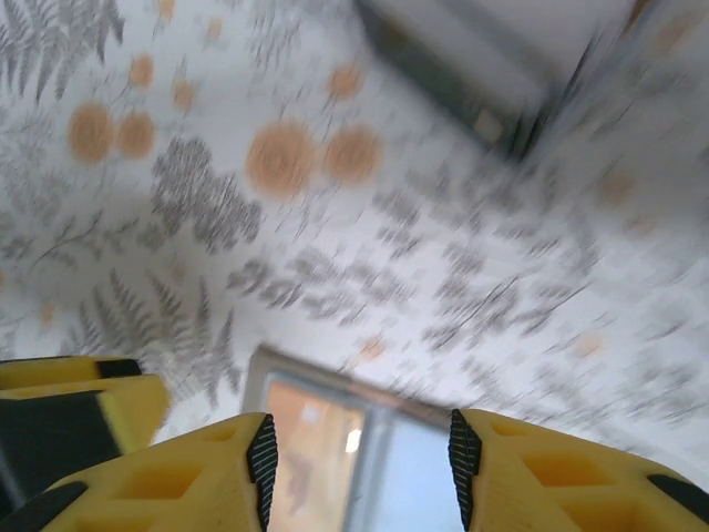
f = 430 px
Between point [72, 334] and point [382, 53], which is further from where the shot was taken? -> point [72, 334]
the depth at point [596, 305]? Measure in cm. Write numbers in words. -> eighteen centimetres
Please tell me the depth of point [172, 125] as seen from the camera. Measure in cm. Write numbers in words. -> twenty-six centimetres
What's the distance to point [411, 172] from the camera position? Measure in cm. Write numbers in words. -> twenty-one centimetres
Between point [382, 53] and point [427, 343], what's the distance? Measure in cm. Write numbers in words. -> fourteen centimetres
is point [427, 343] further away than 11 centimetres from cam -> yep
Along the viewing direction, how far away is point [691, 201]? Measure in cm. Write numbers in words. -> seventeen centimetres
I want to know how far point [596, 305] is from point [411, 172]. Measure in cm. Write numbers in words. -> ten centimetres
